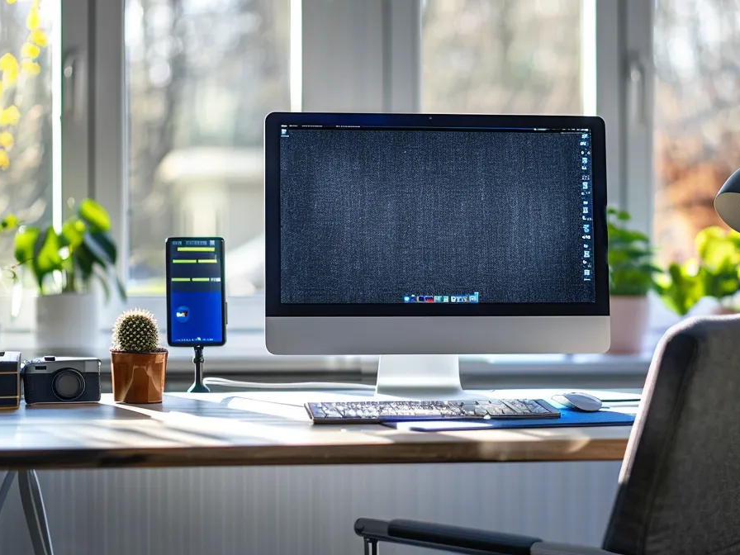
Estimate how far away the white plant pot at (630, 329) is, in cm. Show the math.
Edge pixels: (630, 296), (627, 355)
Physical size ≈ 14.2 cm
Size in pixels = √((630 − 627)² + (355 − 296)²) = 59 px
Focal length ≈ 1110 px
Depth = focal length × physical size / size in pixels = 1110 × 14.2 / 59 = 267.2 cm
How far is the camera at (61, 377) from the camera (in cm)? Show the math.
Edge pixels: (22, 380), (100, 378)
Physical size ≈ 12.5 cm
Size in pixels = √((100 − 22)² + (380 − 378)²) = 78 px
Depth = focal length × physical size / size in pixels = 1110 × 12.5 / 78 = 177.9 cm
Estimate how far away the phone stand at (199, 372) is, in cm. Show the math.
Edge pixels: (198, 345), (198, 393)
Physical size ≈ 8.7 cm
Size in pixels = 393 − 345 = 48 px
Depth = focal length × physical size / size in pixels = 1110 × 8.7 / 48 = 201.2 cm
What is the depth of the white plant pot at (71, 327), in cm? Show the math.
Edge pixels: (35, 323), (100, 323)
Physical size ≈ 14.3 cm
Size in pixels = 100 − 35 = 65 px
Depth = focal length × physical size / size in pixels = 1110 × 14.3 / 65 = 244.2 cm
